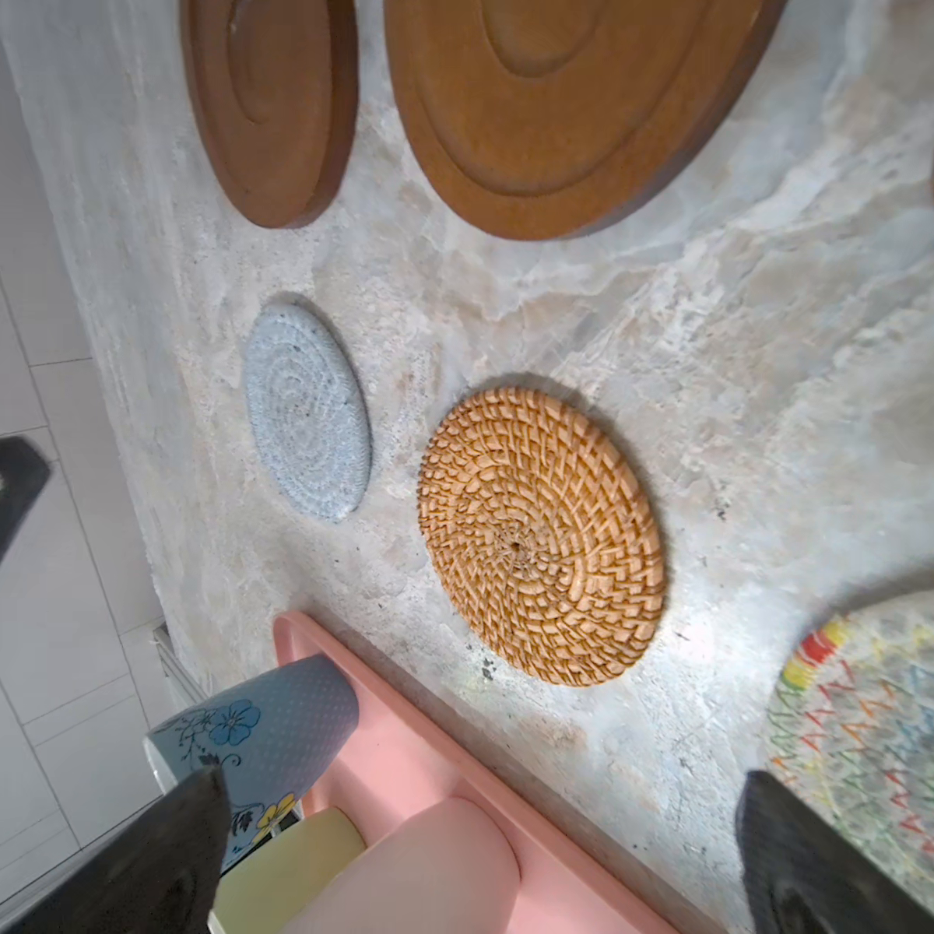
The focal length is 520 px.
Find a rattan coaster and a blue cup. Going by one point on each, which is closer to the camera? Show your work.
Rattan coaster: at (534, 510), depth ≈ 18.4 cm
Blue cup: at (275, 728), depth ≈ 29.8 cm
Comparison: 18.4 < 29.8
Closer: rattan coaster
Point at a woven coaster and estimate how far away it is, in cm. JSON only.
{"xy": [306, 406], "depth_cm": 26.1}
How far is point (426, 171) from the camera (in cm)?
16.2
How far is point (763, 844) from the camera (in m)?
0.08
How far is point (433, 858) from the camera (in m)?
0.25
